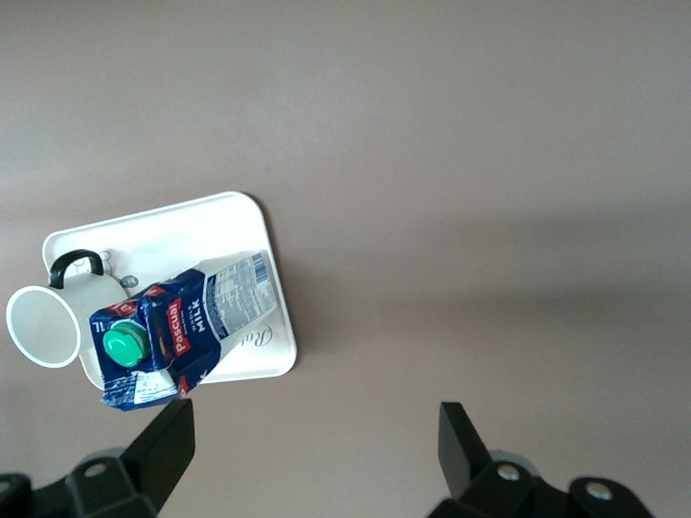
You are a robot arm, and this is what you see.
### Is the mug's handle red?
No, the mug's handle is black.

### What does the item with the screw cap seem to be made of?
It seems to be a carton made of coated cardboard, with a plastic cap.

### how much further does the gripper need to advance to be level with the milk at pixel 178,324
0.170 m

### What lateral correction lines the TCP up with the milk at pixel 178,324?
Left by 0.123 m

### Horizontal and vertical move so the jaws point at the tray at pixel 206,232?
Left by 0.148 m, up by 0.055 m

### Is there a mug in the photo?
Yes, there is a mug on the left side of the photo.

